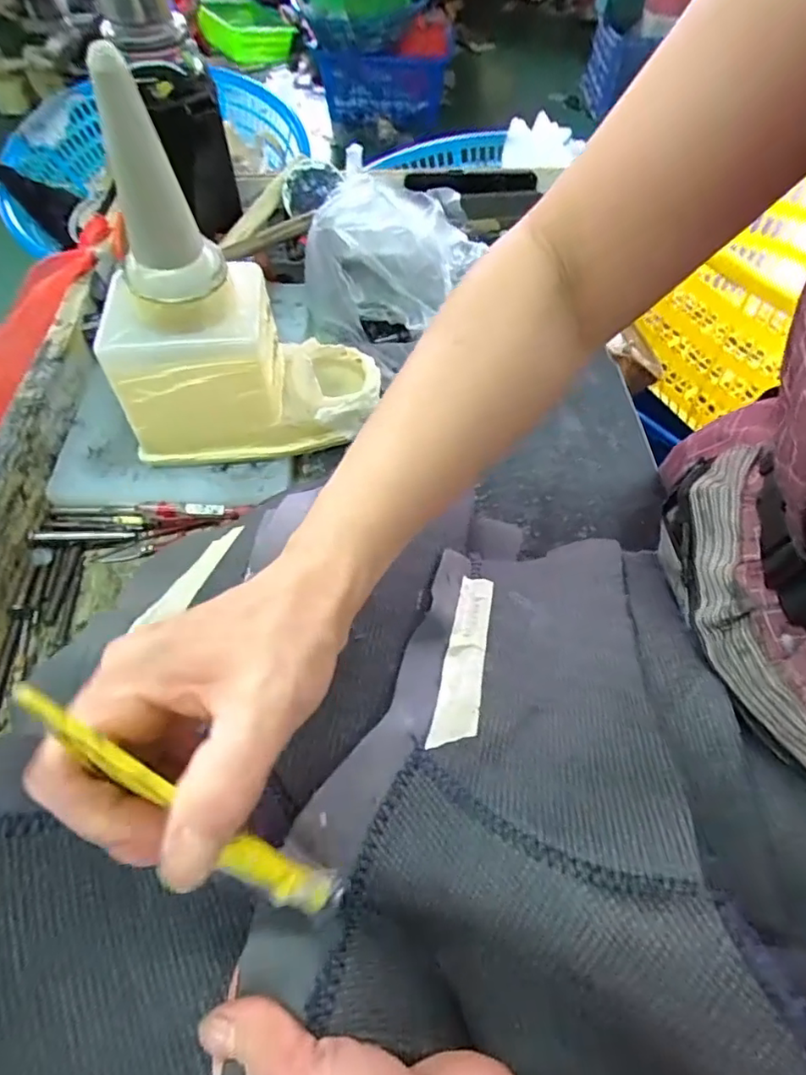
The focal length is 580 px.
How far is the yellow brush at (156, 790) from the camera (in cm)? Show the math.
Opposite edges: (13, 698), (337, 900)
Physical span across the line of sight ~ 11.3 cm
Span in the image = sqrt((337 - 13)**2 + (900 - 698)**2) = 382 px
Distance from the camera = focal length * physical span / span in the image = 580 * 11.3 / 382 = 17.2 cm
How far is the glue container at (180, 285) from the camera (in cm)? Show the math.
Opposite edges: (87, 53), (376, 406)
Physical span across the line of sight ~ 34.0 cm
Span in the image = sqrt((376 - 87)**2 + (406 - 53)**2) = 456 px
Distance from the camera = focal length * physical span / span in the image = 580 * 34.0 / 456 = 43.2 cm
